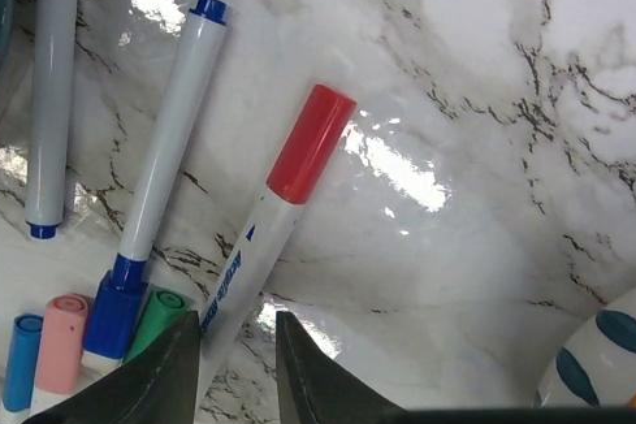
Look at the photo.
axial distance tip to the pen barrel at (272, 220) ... 1.6 cm.
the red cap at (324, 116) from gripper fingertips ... 6.3 cm.
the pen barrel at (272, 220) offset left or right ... Right: 1.0 cm.
